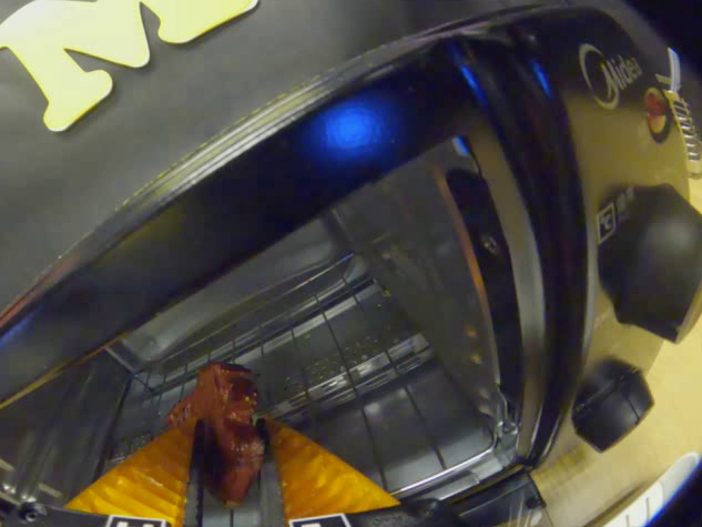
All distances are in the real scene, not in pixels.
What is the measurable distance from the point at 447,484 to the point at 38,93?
599 mm

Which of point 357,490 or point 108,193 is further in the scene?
point 108,193

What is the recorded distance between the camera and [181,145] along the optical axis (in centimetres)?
38.3

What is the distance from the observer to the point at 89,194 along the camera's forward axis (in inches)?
13.99

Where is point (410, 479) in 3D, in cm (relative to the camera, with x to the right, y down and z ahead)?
(3.9, 11.1, 14.0)

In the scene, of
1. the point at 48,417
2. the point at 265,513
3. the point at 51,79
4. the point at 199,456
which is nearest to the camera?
the point at 265,513

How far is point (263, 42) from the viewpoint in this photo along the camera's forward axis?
0.37m

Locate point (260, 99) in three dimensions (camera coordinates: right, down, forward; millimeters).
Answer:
(-96, -236, 396)

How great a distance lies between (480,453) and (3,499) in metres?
0.25

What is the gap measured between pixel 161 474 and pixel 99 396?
0.20 metres

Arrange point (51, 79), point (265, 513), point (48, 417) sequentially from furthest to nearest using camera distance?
point (51, 79) > point (48, 417) > point (265, 513)

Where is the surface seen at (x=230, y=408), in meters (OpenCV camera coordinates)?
(-0.039, 0.058, 0.109)

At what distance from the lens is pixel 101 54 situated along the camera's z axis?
30.4 centimetres

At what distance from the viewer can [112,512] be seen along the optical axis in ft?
0.17

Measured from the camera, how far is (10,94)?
261 mm

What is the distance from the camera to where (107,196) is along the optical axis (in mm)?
366

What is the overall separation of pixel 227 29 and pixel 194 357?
1.477ft

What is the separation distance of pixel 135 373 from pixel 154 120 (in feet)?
1.12

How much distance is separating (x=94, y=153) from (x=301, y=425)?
0.42 metres

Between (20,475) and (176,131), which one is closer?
(20,475)

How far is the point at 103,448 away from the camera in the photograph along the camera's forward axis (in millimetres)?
180

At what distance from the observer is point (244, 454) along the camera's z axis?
0.314ft
